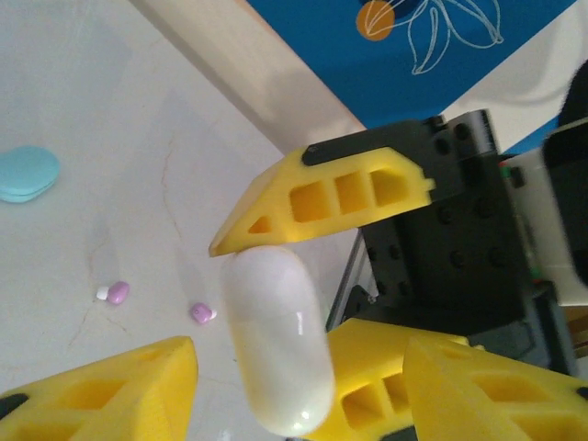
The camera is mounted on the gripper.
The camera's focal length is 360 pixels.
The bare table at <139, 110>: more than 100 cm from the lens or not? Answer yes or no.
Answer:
no
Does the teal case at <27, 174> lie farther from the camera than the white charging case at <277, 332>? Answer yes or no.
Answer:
yes
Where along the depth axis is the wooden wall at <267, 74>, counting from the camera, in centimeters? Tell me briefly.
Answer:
The wooden wall at <267, 74> sits 68.8 cm from the camera.
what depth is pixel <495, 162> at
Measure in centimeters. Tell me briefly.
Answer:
In camera coordinates, pixel <495, 162> has a depth of 11.1 cm.
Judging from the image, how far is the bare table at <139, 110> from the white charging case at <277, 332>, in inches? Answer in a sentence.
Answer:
The distance from the bare table at <139, 110> to the white charging case at <277, 332> is 19.5 in.
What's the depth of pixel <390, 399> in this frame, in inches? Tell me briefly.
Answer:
The range from the camera to pixel <390, 399> is 4.1 in.
